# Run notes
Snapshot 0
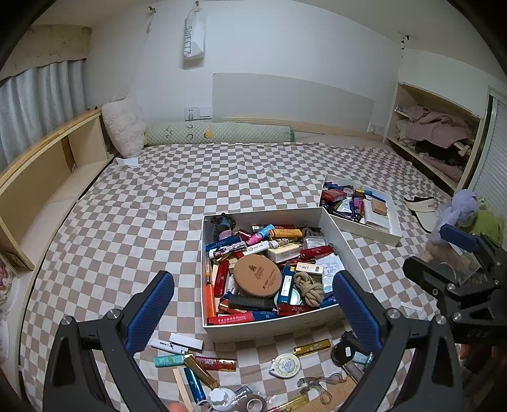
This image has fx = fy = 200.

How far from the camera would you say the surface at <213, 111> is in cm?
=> 106 cm
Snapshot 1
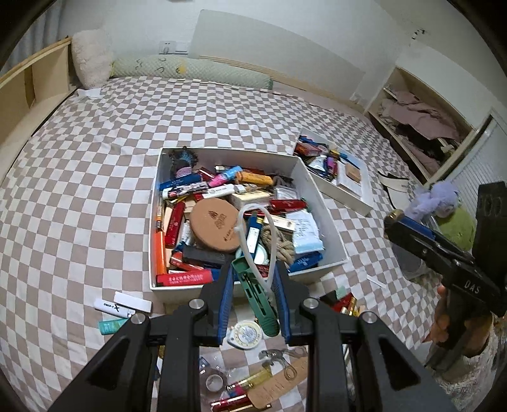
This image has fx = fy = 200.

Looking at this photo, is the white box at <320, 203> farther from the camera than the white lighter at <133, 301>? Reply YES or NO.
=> YES
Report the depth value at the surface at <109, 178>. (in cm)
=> 37 cm
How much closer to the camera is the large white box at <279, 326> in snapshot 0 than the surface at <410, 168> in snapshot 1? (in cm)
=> 69 cm
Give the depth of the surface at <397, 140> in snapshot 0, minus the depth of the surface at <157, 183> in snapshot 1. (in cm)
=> 90 cm
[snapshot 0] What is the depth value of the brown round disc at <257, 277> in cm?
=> 36 cm
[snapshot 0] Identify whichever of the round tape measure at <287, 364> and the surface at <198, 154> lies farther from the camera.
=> the surface at <198, 154>
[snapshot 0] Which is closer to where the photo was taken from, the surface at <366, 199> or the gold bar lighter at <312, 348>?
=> the gold bar lighter at <312, 348>
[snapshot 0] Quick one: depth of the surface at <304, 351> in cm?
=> 31 cm
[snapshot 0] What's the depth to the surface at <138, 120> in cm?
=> 85 cm
